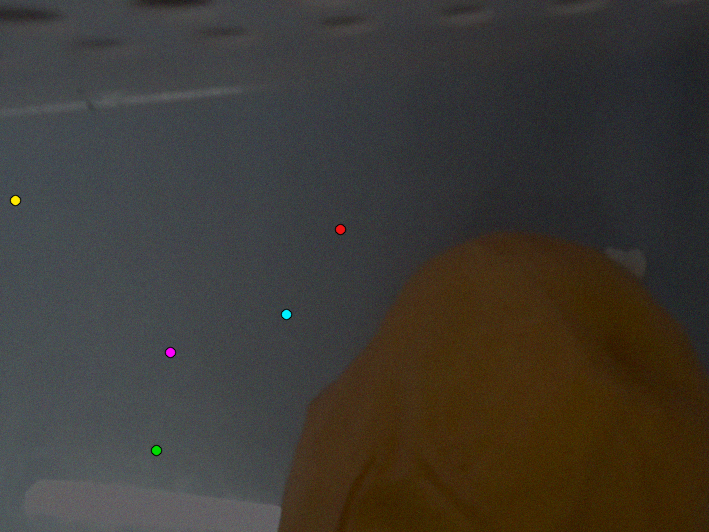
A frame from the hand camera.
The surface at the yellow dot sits 10.9 cm from the camera.
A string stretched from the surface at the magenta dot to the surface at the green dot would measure 1.8 cm.
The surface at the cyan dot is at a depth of 10.8 cm.
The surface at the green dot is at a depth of 11.5 cm.
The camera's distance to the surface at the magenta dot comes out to 11.1 cm.
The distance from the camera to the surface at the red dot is 10.4 cm.
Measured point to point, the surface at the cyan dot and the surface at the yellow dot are 4.4 cm apart.
